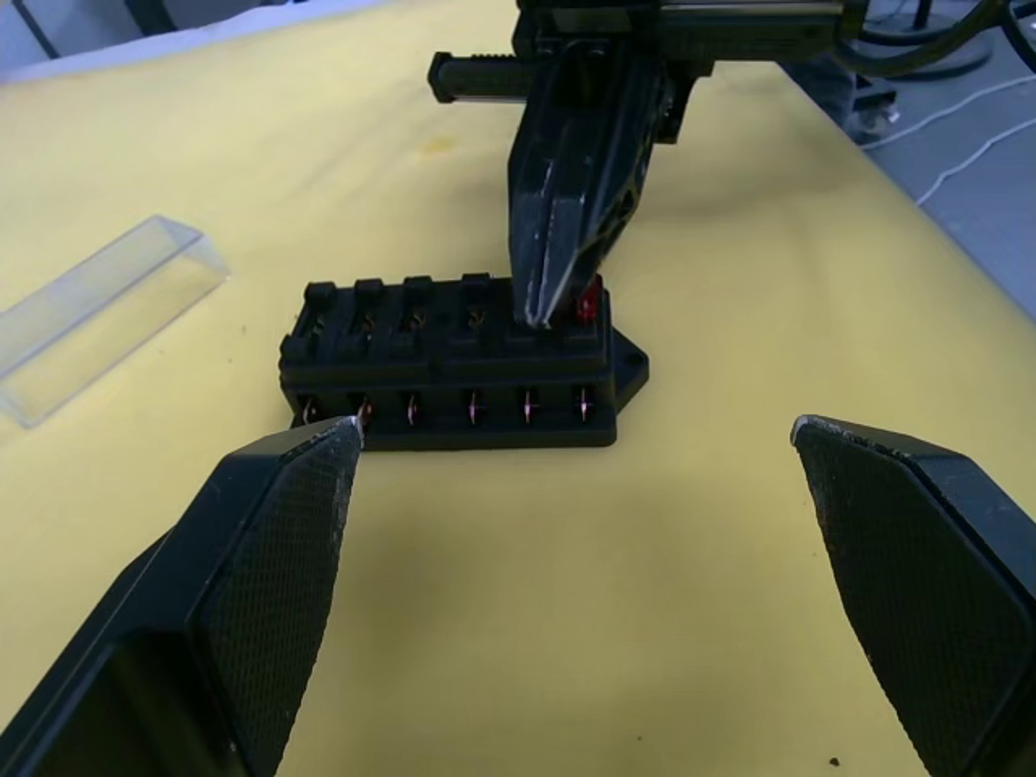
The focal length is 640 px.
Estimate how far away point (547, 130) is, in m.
0.155
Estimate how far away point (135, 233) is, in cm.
26.7
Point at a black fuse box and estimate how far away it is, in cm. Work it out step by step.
Position in the image: (426, 356)
Opposite edges: (280, 362), (648, 362)
Span in the image = 648 - 280 = 368 px
Physical span ~ 9.7 cm
Depth = focal length * physical span / span in the image = 640 * 9.7 / 368 = 16.9 cm
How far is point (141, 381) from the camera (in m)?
0.212
